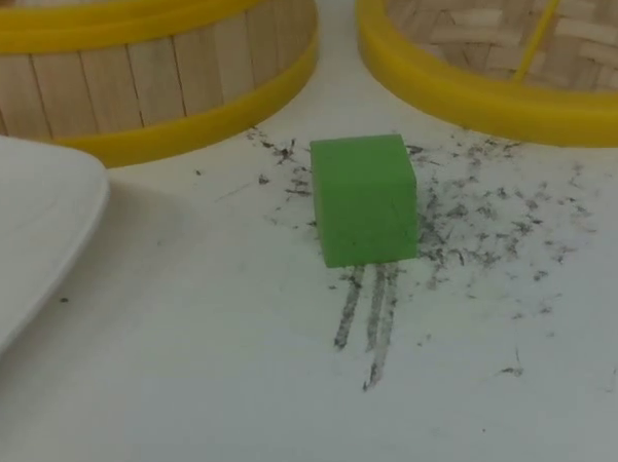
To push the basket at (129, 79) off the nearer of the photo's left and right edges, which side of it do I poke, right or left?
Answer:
right
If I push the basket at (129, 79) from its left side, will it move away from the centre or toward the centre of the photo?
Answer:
toward the centre
